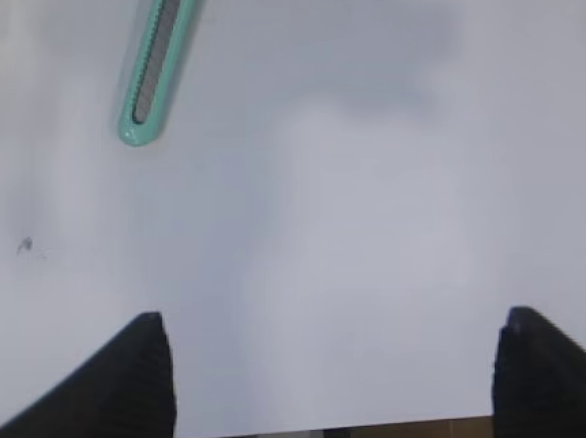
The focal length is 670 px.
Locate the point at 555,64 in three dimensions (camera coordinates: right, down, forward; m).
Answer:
(0.106, -0.062, 0.263)

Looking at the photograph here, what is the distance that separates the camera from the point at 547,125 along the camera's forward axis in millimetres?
268

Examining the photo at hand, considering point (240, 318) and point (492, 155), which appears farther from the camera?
point (240, 318)

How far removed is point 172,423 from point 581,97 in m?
0.22

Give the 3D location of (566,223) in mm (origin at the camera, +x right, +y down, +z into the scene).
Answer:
(115, 2, 276)

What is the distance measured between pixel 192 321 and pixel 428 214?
11.3 cm

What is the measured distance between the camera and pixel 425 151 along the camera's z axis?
27.5 cm

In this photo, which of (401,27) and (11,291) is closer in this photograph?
(401,27)

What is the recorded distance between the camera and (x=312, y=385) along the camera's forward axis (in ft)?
0.98

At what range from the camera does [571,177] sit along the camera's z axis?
0.891ft

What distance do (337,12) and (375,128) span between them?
0.05 metres

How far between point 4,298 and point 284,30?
16.8 centimetres

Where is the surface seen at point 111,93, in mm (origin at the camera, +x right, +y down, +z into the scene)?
(-75, -52, 282)

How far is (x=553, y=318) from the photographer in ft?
0.93

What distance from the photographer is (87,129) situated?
0.29 meters

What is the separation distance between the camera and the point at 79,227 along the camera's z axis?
0.29 m

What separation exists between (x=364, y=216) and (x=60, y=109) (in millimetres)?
135

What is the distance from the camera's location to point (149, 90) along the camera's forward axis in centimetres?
27.3

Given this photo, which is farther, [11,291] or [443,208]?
[11,291]

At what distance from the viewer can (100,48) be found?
278 millimetres

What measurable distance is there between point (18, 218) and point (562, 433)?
258 millimetres
